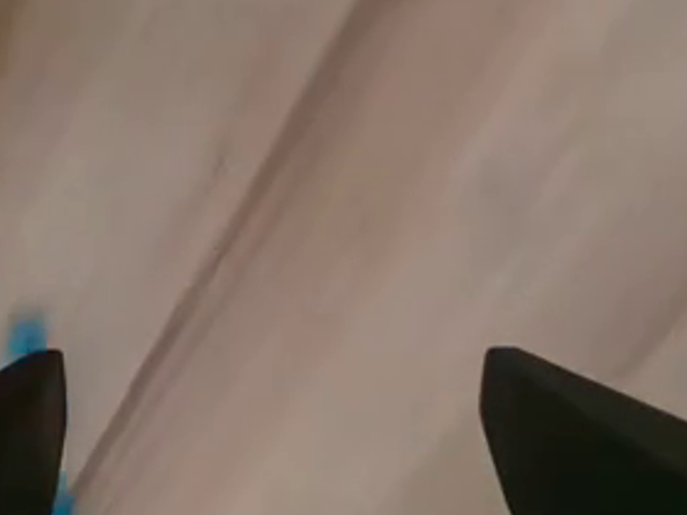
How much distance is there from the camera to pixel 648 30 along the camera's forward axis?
0.218 meters

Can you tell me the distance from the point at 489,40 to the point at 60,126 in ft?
0.354

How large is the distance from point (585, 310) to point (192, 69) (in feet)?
0.454

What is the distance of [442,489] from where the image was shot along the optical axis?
265mm

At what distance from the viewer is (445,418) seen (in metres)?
0.253

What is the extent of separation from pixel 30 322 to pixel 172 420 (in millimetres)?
51

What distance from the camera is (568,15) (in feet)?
0.687

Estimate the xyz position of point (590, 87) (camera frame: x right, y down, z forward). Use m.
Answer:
(0.063, -0.045, 0.220)

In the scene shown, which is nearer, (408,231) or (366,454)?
(408,231)

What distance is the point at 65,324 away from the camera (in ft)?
0.663

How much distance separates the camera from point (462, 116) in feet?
0.696

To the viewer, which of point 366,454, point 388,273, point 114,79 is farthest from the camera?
point 366,454

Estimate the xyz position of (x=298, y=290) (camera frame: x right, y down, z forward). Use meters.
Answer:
(-0.013, 0.009, 0.219)

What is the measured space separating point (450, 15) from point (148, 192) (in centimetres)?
8.6

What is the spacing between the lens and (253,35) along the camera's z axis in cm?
18.7

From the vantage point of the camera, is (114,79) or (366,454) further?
(366,454)

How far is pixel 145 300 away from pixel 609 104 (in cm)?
13.3

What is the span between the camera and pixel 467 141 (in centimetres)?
21.5

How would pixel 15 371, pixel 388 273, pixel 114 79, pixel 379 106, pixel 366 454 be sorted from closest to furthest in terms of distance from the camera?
pixel 15 371
pixel 114 79
pixel 379 106
pixel 388 273
pixel 366 454

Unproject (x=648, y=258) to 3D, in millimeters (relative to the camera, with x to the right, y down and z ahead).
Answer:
(87, 0, 249)

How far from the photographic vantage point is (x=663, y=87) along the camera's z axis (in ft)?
0.742

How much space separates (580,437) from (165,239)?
5.29 inches

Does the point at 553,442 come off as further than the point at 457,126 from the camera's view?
No
